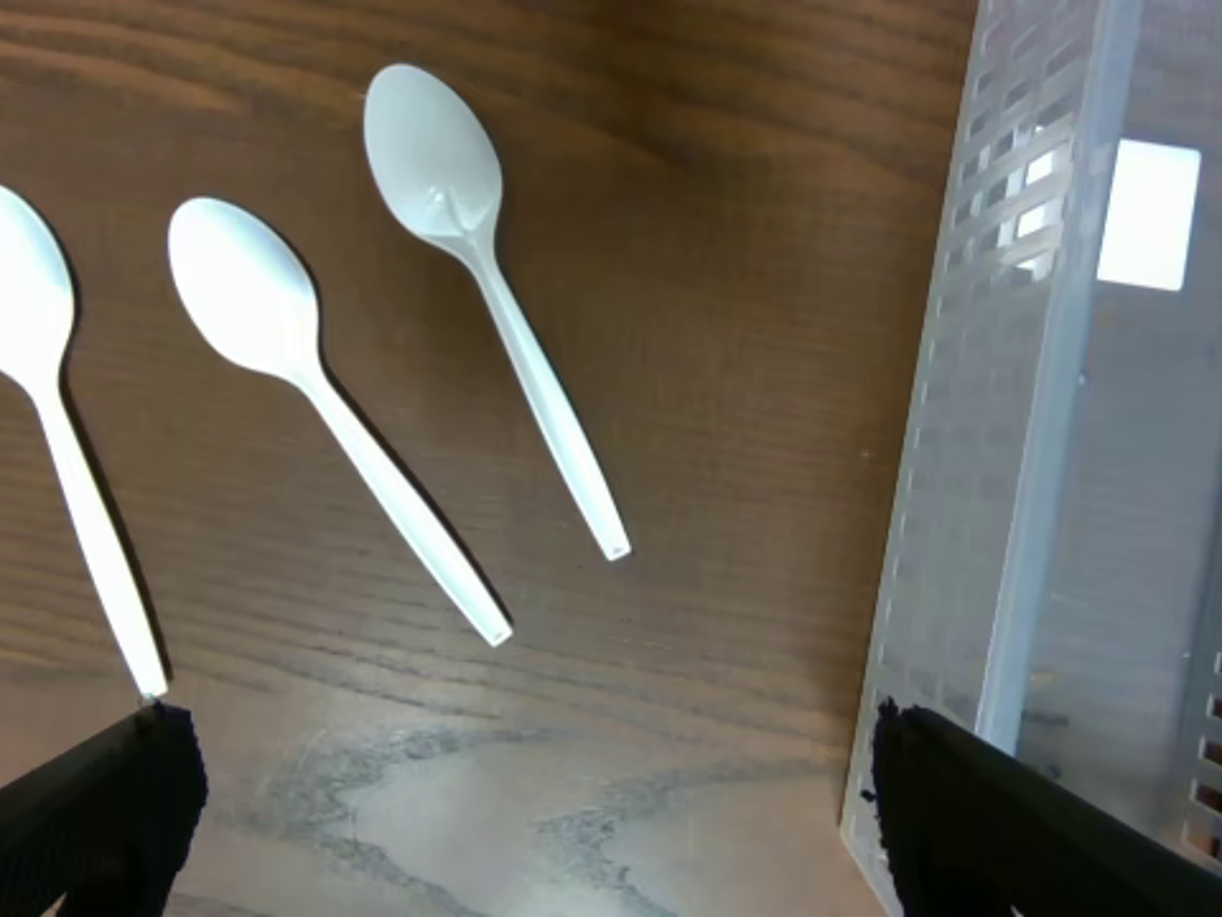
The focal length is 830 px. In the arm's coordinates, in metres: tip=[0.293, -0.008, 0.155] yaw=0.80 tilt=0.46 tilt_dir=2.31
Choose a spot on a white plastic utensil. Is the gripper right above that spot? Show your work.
White plastic utensil: pixel (8, 284)
Going straight down, the gripper lands at: (508, 569)
Error right in the image ≈ -0.156 m
Error up in the image ≈ 0.088 m
Image right, in the arm's axes = (cos(yaw), sin(yaw)) = (cos(0.80), sin(0.80)) = (0.697, 0.717)
Image up, in the arm's axes = (-sin(yaw), cos(yaw)) = (-0.717, 0.697)
Move = error right × image right + error up × image up = -0.156 × (0.697, 0.717) + 0.088 × (-0.717, 0.697) = (-0.172, -0.051) m
Target = tip + move = (0.293, -0.008) + (-0.172, -0.051) = (0.121, -0.059) m
Distance to move = √((-0.172)² + (-0.051)²) = 0.179 m
Lined up (within 0.02 m)? 0.179 ≥ 0.02, so no
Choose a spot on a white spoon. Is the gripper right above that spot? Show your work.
White spoon: pixel (243, 278)
Going straight down, the gripper lands at: (508, 569)
Error right in the image ≈ -0.084 m
Error up in the image ≈ 0.090 m
Image right, in the arm's axes = (cos(yaw), sin(yaw)) = (cos(0.80), sin(0.80)) = (0.697, 0.717)
Image up, in the arm's axes = (-sin(yaw), cos(yaw)) = (-0.717, 0.697)
Move = error right × image right + error up × image up = -0.084 × (0.697, 0.717) + 0.090 × (-0.717, 0.697) = (-0.123, 0.003) m
Target = tip + move = (0.293, -0.008) + (-0.123, 0.003) = (0.170, -0.005) m
Distance to move = √((-0.123)² + 0.003²) = 0.123 m
Lined up (within 0.02 m)? 0.123 ≥ 0.02, so no
